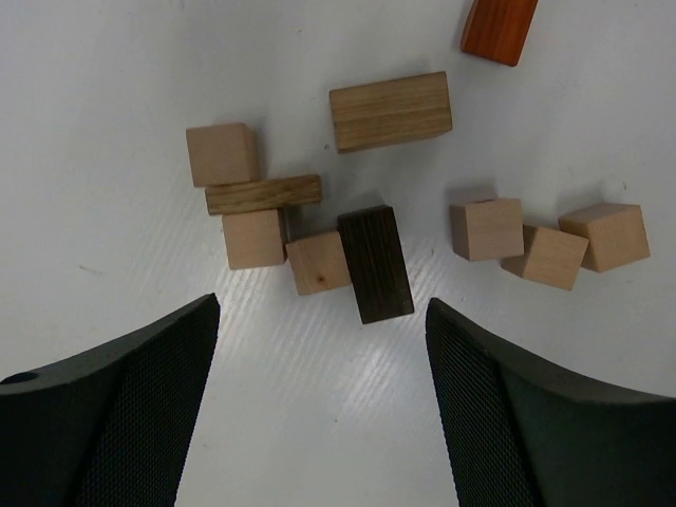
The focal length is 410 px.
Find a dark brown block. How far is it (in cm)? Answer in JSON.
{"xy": [370, 235], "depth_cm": 21.8}
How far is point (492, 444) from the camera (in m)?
0.085
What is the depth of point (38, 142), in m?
0.238
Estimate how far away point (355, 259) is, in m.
0.219
